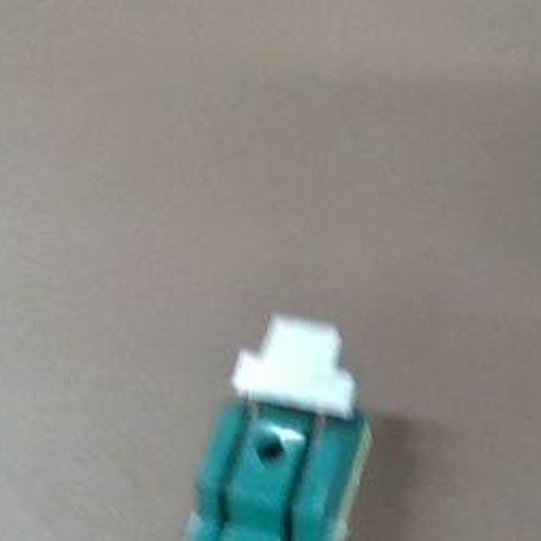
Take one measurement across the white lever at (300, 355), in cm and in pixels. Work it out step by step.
True span ≈ 2.9 cm
Endpoints: (290, 405), (307, 321)
Span in the image = sqrt((307 - 290)^2 + (405 - 321)^2) = 86 px
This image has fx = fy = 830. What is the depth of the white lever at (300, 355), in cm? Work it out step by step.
Depth = focal length * true span / span in the image = 830 * 2.9 / 86 = 28.0 cm
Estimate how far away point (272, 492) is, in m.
0.250
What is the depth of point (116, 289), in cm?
35.1
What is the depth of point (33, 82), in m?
0.409
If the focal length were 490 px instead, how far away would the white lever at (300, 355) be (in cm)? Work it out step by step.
Depth = focal length * true span / span in the image = 490 * 2.9 / 86 = 16.5 cm
